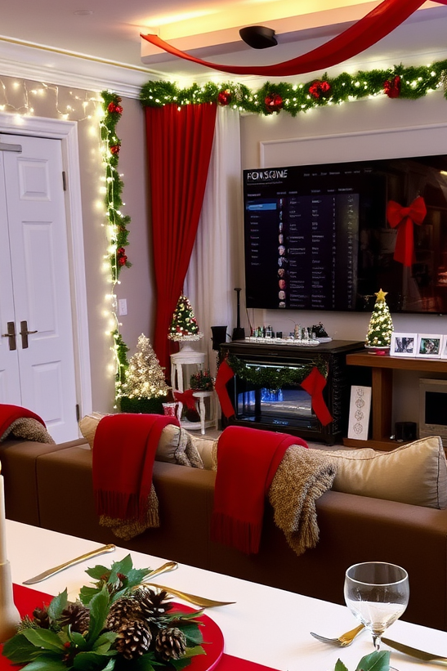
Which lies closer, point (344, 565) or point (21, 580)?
point (21, 580)

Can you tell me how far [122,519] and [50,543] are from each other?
1.15 meters

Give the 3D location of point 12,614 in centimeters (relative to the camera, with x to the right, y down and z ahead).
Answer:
(-36, 47, 140)

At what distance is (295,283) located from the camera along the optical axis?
667 cm

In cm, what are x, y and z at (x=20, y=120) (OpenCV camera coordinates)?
(-138, -145, 589)

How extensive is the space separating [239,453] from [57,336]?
3.81 meters

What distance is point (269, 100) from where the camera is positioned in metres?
6.60

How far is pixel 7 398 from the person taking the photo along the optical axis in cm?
594

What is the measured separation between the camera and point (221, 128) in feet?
22.3

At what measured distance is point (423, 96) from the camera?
19.7 feet

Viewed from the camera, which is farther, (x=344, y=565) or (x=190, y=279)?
(x=190, y=279)

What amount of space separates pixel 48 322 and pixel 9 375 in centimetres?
52

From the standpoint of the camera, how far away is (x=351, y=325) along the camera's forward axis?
21.4ft

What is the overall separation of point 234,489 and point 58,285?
12.8 ft

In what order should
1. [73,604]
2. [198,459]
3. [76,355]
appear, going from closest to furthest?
[73,604] → [198,459] → [76,355]

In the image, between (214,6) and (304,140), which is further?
(304,140)

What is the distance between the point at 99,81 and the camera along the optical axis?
6.44 meters

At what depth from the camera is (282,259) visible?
22.0 ft

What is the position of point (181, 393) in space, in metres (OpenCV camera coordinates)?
(-0.33, 0.47, 6.71)

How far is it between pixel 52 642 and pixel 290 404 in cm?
517

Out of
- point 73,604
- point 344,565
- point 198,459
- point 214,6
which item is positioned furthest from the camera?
point 214,6

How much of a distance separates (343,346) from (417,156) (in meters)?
1.46

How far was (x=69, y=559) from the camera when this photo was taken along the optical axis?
1.77 metres
